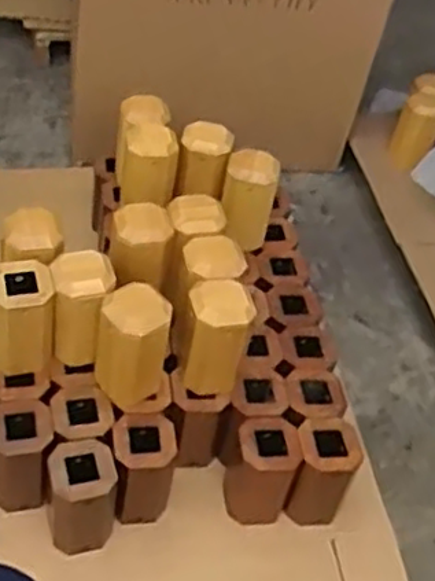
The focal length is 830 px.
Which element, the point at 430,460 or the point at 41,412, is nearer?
the point at 41,412

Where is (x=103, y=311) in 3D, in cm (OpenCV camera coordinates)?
(-18.4, 3.2, 134.8)

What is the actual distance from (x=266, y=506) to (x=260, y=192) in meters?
0.603

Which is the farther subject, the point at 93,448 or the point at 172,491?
the point at 172,491

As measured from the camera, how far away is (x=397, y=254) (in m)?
2.258

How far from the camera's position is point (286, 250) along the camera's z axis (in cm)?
182.5

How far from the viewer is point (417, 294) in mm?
2167

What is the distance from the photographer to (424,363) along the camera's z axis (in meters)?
2.024

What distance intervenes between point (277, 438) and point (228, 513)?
18.8 cm

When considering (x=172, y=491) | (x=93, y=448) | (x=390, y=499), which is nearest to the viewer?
(x=93, y=448)

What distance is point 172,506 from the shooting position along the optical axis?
155.6 centimetres

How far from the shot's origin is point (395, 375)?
1.974 meters

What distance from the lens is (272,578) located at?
1463 millimetres

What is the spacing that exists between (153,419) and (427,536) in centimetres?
63.8

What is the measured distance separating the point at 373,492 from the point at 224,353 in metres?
0.387

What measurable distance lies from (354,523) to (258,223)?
0.603 m

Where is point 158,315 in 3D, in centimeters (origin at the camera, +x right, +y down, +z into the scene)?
(-9.7, 3.8, 136.1)

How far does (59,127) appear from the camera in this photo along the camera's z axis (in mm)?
2530

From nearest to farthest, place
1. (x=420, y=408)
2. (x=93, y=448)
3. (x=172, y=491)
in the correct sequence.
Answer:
(x=93, y=448)
(x=172, y=491)
(x=420, y=408)

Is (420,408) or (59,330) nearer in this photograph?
(59,330)

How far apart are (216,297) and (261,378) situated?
0.242 meters

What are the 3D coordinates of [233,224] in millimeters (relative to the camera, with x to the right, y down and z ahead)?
(34, -141, 1763)

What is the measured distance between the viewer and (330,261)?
7.467 ft
